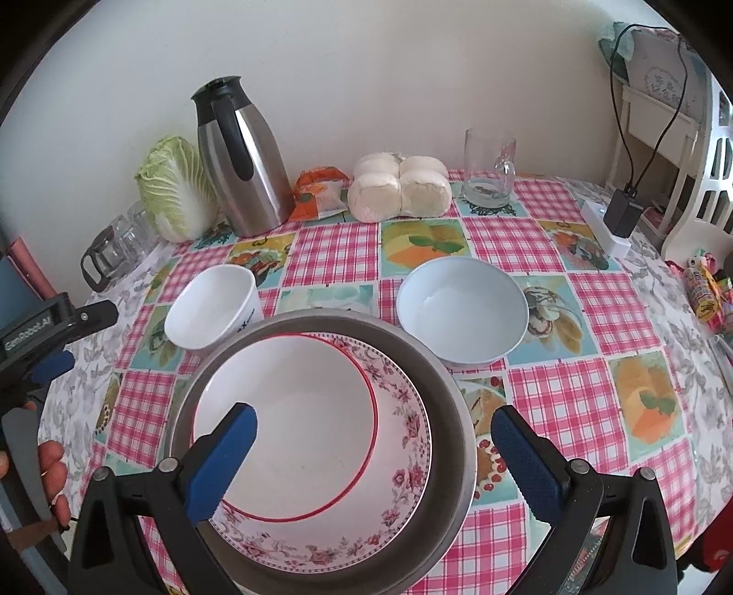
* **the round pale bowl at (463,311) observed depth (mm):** 254
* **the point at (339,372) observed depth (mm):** 169
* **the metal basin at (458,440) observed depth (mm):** 159
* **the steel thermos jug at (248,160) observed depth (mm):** 295
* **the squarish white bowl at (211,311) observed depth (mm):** 310
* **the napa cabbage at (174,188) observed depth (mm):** 350
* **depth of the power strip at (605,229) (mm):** 303
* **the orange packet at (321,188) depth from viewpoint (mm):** 403
